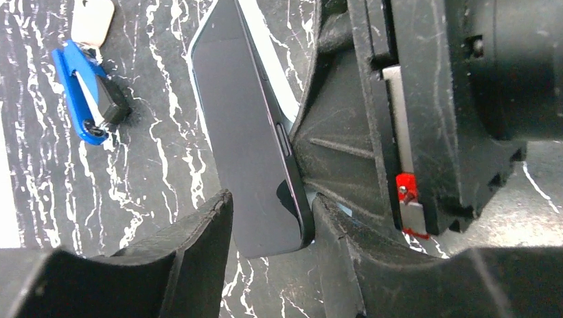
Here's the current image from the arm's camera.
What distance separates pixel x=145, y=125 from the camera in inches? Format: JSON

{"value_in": 14.1}

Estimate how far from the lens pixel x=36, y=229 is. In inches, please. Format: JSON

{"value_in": 17.8}

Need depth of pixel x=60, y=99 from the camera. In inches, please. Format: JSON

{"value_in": 17.2}

